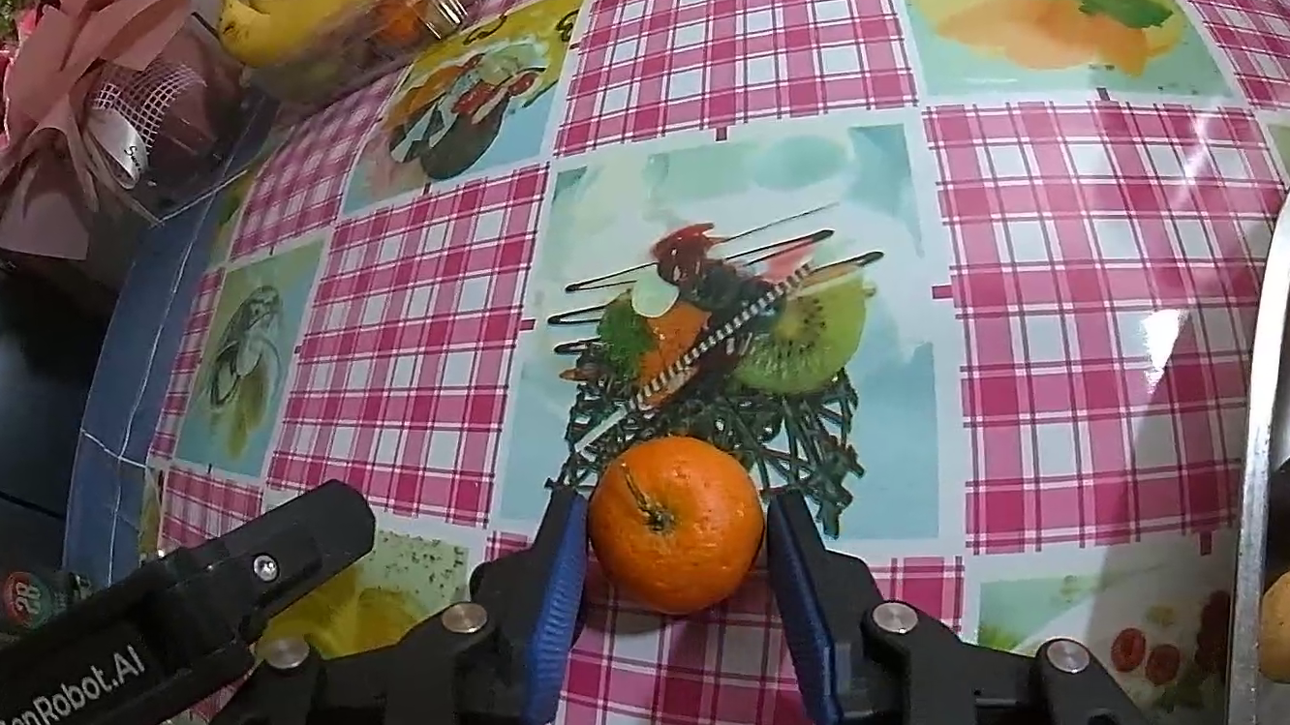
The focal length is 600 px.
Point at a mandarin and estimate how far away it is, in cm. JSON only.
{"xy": [674, 524], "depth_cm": 11.0}
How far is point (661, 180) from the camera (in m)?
0.18
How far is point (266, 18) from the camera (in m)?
0.26
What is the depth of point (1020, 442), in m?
0.12
